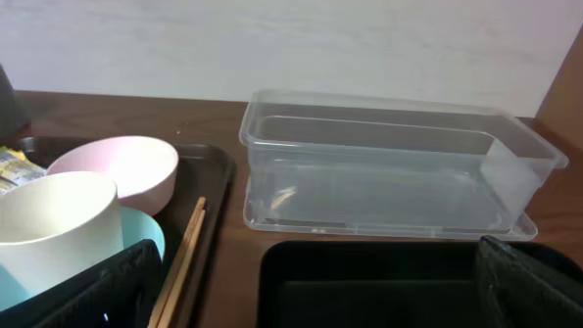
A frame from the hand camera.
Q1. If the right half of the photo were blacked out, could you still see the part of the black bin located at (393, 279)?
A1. No

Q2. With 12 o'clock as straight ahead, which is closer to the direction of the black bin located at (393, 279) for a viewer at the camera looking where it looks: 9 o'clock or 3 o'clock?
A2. 3 o'clock

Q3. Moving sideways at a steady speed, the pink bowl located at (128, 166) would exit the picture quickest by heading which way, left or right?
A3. Left

